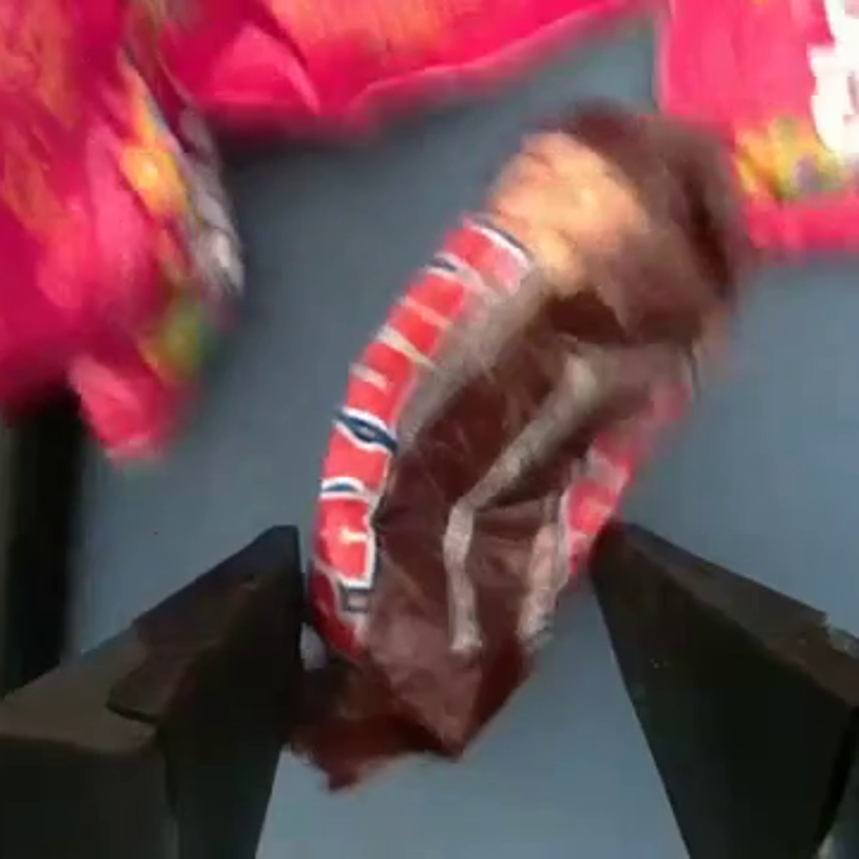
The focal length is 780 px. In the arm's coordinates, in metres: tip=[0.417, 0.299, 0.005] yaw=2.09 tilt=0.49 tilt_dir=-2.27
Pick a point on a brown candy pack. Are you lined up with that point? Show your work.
Brown candy pack: at (521, 373)
Spot straight below the gripper: (464, 572)
Gap right in the picture ~ 0.009 m
Gap up in the picture ~ 0.024 m
Picture right, in the arm's axes = (cos(yaw), sin(yaw)) = (cos(2.09), sin(2.09)) = (-0.496, 0.868)
Picture up, in the arm's axes = (-sin(yaw), cos(yaw)) = (-0.868, -0.496)
Move = gap right * picture right + gap up * picture up = 0.009 * (-0.496, 0.868) + 0.024 * (-0.868, -0.496) = (-0.025, -0.004) m
New position = tip + move = (0.417, 0.299) + (-0.025, -0.004) = (0.392, 0.295) m
Distance to move = sqrt((-0.025)**2 + (-0.004)**2) = 0.025 m
Lined up (within 0.02 m)? 0.025 >= 0.02, so no
